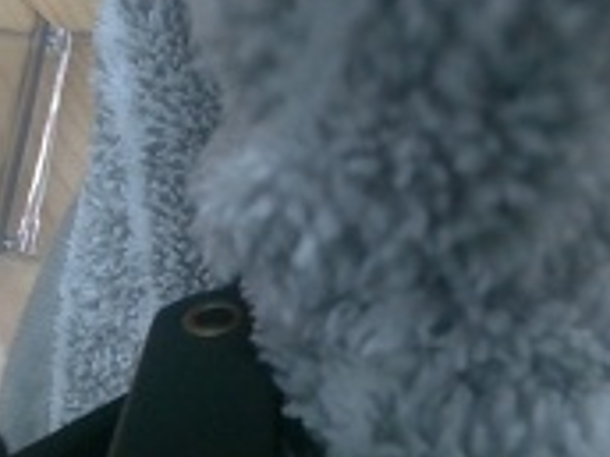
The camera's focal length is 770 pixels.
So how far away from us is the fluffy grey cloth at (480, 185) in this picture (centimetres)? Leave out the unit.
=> 6.1
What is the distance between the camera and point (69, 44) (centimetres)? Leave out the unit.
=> 16.0
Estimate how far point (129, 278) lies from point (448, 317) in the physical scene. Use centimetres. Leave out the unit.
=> 5.5
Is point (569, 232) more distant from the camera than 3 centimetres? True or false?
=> True
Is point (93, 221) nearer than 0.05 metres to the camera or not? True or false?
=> False
